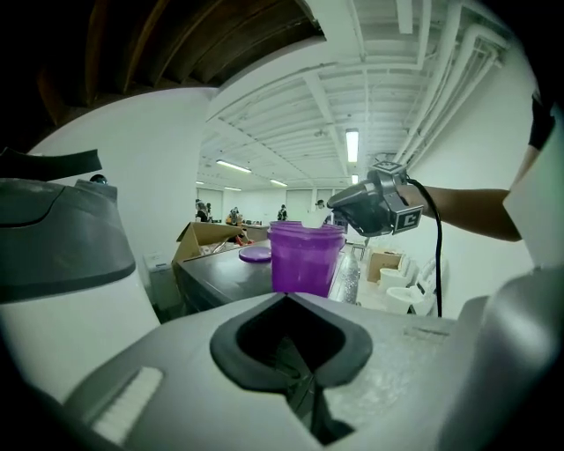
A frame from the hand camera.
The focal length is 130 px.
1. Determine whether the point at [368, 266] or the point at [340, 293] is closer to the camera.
The point at [340, 293].
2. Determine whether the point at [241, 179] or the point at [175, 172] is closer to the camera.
The point at [175, 172].
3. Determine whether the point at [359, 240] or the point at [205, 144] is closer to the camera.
The point at [205, 144].
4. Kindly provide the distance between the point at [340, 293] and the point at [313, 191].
Approx. 4.83m.
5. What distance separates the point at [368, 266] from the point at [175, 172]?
Approx. 3.53m.
